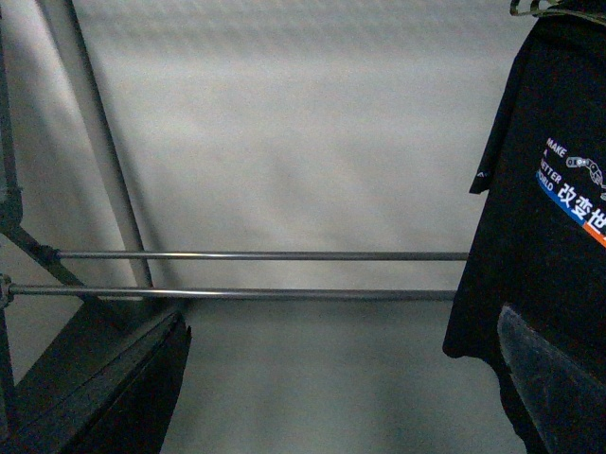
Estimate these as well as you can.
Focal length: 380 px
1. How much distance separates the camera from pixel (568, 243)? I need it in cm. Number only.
65.2
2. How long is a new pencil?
About 19 cm
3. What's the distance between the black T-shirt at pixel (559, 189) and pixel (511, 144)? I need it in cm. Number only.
11.6
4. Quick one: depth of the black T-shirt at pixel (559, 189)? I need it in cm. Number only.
63.6
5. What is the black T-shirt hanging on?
A brass-coloured hanger
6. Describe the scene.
A dark printed garment hangs at the right, in front of a plain pale background. Two parallel metal bars run across the middle, and dark gripper fingers reach in from the lower left and right.
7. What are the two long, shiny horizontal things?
They are metal rods.
